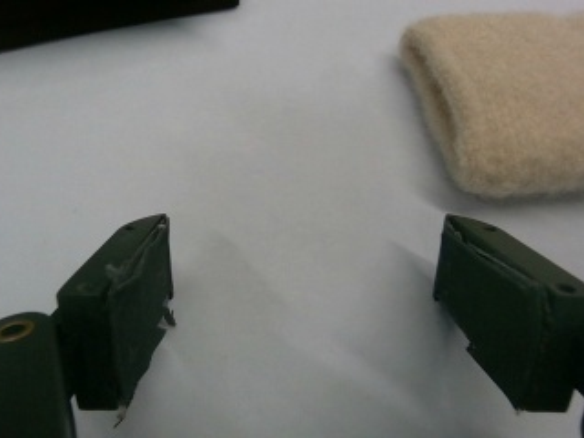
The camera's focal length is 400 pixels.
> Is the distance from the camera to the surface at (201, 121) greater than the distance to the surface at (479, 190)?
yes
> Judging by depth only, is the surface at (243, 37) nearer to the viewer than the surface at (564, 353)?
no
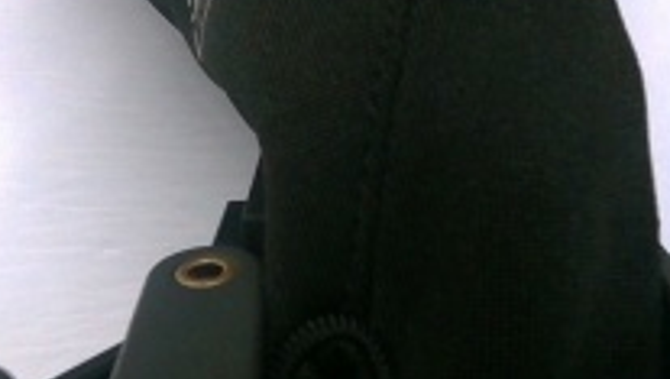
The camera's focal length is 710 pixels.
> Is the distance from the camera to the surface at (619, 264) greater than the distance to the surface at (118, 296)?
no
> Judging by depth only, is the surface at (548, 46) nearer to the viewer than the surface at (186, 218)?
yes
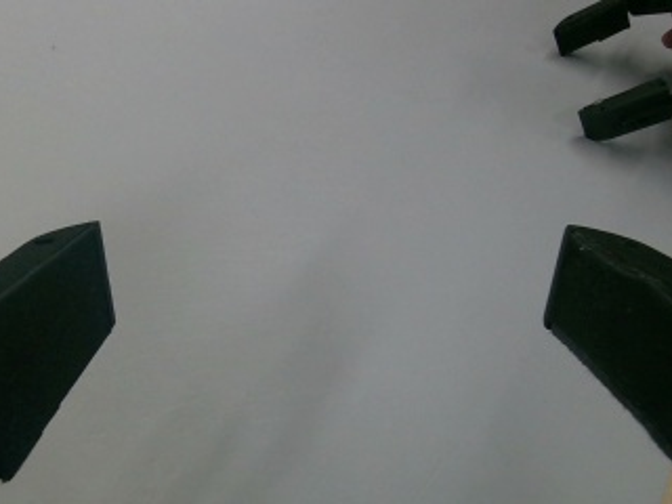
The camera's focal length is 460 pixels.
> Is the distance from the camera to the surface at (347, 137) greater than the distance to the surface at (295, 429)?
yes
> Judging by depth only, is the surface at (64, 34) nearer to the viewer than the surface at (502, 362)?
no
